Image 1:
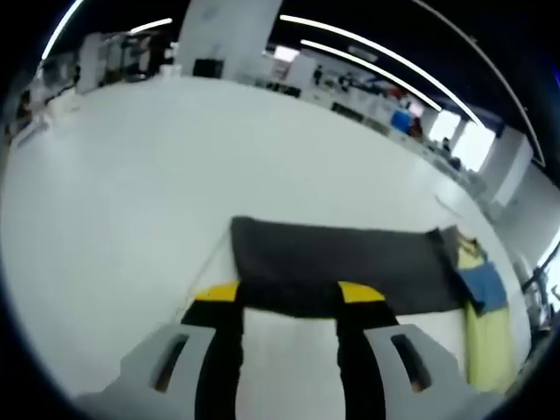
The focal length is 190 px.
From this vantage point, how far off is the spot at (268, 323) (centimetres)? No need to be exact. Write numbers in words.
Eleven centimetres

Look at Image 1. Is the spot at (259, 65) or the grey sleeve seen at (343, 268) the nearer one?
The grey sleeve seen at (343, 268)

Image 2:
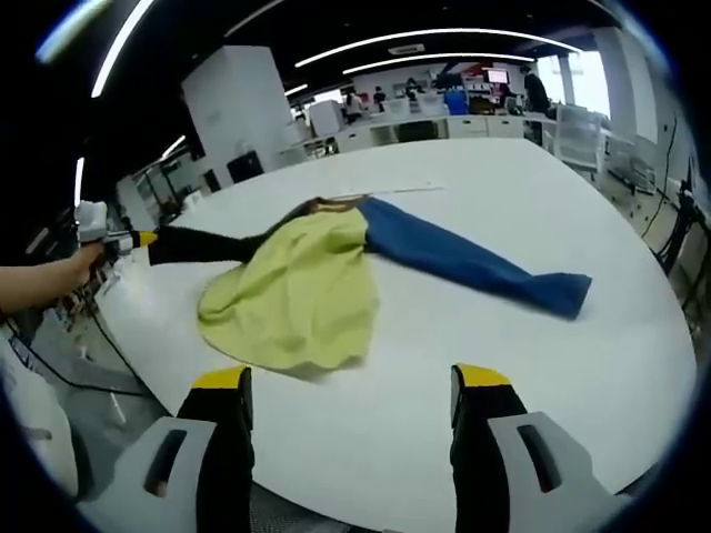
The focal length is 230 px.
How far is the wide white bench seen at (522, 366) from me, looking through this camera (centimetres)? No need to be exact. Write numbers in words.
Sixteen centimetres

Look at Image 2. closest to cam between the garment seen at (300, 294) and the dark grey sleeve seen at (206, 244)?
The garment

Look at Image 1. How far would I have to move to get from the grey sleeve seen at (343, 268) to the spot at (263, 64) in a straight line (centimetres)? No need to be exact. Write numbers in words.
Two hundred fifty-two centimetres

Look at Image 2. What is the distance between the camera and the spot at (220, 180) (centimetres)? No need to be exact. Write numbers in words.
Three hundred centimetres

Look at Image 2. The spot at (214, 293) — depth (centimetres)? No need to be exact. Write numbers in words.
Thirty-four centimetres

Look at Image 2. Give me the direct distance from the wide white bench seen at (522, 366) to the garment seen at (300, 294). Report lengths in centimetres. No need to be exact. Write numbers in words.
Twenty-seven centimetres

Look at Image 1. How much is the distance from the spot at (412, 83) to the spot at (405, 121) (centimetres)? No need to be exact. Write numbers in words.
Four hundred sixty-four centimetres

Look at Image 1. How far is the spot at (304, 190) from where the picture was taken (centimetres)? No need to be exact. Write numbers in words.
Twenty-four centimetres

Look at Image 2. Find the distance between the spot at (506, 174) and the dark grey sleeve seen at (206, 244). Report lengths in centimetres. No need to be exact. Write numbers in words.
Seventy centimetres

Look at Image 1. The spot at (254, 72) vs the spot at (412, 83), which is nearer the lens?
The spot at (254, 72)

